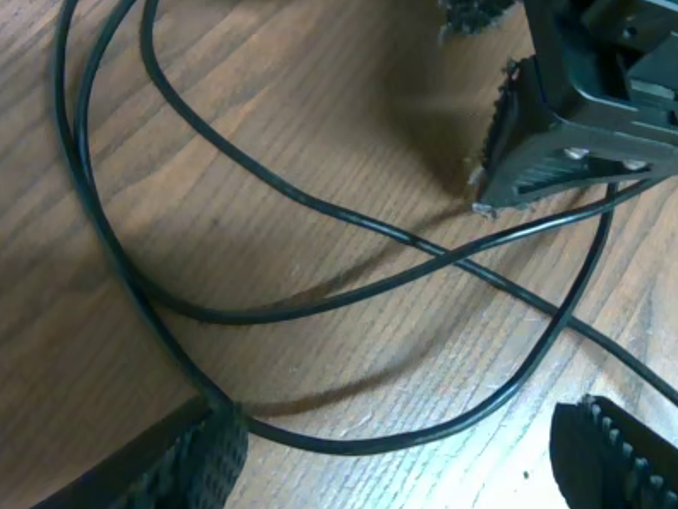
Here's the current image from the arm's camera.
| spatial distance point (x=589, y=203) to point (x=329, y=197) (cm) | 11.2 |
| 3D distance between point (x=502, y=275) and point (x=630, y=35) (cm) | 12.0 |
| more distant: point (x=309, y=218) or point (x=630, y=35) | point (x=309, y=218) |
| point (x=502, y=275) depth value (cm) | 22.2 |
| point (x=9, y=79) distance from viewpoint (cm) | 23.1 |
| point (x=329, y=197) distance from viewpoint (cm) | 22.6 |
